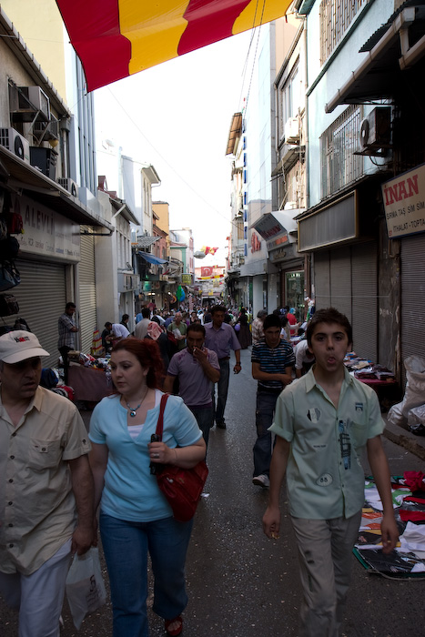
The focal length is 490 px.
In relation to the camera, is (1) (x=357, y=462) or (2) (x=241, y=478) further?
(2) (x=241, y=478)

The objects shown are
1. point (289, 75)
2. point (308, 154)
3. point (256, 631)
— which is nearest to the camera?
point (256, 631)

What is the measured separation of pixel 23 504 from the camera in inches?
91.7

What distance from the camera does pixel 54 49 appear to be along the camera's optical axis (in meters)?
14.6

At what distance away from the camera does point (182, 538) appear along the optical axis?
8.66 feet

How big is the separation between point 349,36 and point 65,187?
754cm

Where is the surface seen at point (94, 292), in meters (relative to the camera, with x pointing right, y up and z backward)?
(-4.68, 1.03, -19.53)

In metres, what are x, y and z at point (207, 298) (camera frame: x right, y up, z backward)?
(-0.68, 2.95, -74.31)

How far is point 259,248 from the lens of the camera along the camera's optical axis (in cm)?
2597

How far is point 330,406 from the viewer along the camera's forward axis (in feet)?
8.21

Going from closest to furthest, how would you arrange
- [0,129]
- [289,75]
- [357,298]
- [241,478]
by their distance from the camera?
[241,478] < [0,129] < [357,298] < [289,75]

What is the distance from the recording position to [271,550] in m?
3.94

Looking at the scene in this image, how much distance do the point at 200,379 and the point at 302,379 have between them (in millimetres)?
2535

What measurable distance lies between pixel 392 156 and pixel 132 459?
26.3 feet

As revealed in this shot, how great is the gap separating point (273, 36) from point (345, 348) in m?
23.4

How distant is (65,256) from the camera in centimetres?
1323

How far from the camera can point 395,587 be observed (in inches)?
132

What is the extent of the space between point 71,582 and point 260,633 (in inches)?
48.4

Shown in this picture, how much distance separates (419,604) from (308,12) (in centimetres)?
1548

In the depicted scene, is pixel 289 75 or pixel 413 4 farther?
pixel 289 75

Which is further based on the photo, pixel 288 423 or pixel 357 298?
pixel 357 298

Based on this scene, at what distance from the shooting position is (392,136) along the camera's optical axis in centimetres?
853

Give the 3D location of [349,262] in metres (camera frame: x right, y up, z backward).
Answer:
(3.24, 1.32, -11.66)
